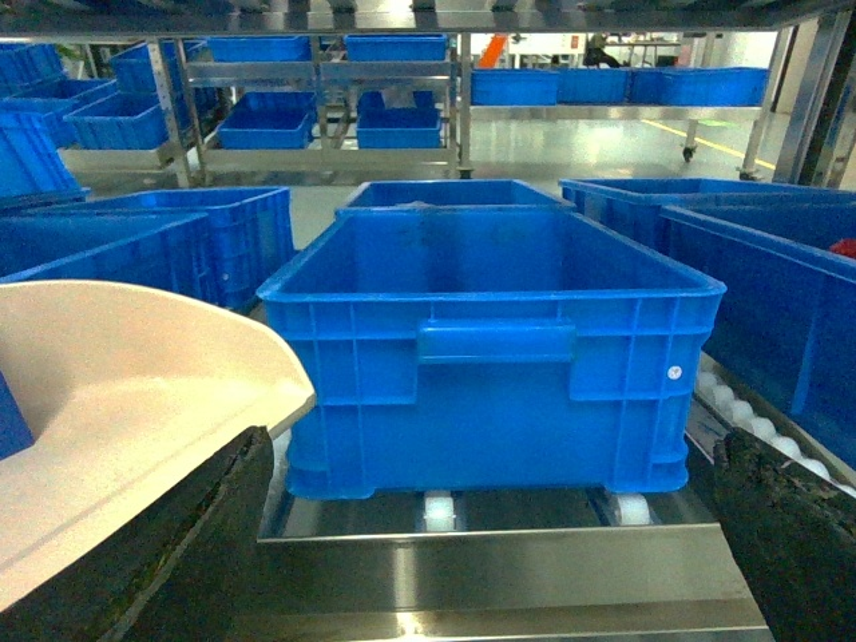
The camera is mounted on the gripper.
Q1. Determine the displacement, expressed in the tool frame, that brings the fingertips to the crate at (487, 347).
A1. right: 1.7 cm, down: 11.1 cm, forward: 21.7 cm

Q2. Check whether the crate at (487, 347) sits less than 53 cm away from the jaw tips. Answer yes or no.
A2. yes

